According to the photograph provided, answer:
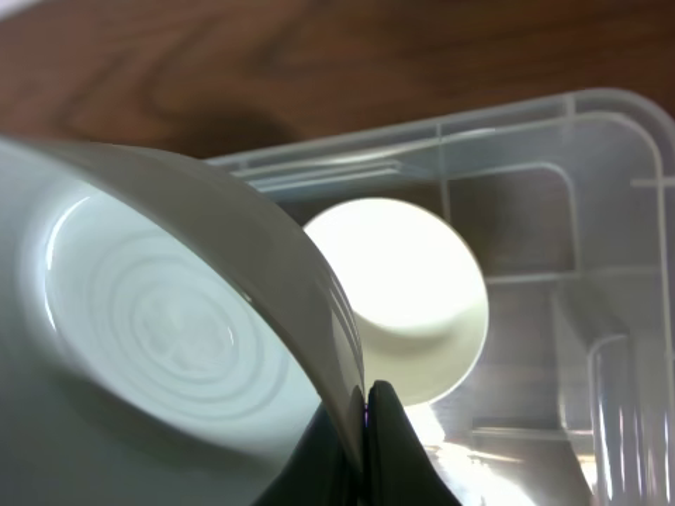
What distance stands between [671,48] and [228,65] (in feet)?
0.92

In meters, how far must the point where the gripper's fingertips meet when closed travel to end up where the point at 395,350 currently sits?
0.17

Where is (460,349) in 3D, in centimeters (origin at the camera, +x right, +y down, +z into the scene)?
(6.7, 5.2, 24.4)

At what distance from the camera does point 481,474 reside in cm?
31.2

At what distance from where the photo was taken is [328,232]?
0.26m

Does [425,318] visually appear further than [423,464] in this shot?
Yes

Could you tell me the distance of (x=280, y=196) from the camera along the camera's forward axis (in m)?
0.34

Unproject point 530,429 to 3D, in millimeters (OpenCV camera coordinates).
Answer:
(128, 117, 295)

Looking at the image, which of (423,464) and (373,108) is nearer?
(423,464)

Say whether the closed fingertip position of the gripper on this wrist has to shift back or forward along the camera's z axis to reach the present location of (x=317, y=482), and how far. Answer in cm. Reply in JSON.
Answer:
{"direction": "back", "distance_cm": 3.9}

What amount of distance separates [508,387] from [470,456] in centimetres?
5.9

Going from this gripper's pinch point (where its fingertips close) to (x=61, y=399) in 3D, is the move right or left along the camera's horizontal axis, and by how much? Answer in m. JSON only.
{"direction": "left", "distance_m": 0.090}

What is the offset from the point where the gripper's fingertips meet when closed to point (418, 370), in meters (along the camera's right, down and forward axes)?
(0.042, 0.032, 0.160)

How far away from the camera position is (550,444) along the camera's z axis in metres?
0.29

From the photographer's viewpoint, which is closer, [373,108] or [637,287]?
[637,287]

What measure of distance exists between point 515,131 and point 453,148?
0.125ft

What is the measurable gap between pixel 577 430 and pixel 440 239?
0.16 meters

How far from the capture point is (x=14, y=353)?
14.1 cm

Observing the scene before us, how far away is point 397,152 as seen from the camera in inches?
11.81

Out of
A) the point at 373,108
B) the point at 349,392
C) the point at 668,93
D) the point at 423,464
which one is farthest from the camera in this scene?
the point at 373,108

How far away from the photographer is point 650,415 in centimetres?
26.7

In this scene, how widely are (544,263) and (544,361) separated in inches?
2.51

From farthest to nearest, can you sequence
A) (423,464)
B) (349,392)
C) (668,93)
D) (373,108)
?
1. (373,108)
2. (668,93)
3. (349,392)
4. (423,464)

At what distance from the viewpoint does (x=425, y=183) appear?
0.972ft

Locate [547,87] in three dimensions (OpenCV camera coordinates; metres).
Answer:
(0.124, -0.097, 0.261)

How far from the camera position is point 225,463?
0.476 feet

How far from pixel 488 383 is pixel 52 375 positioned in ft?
0.82
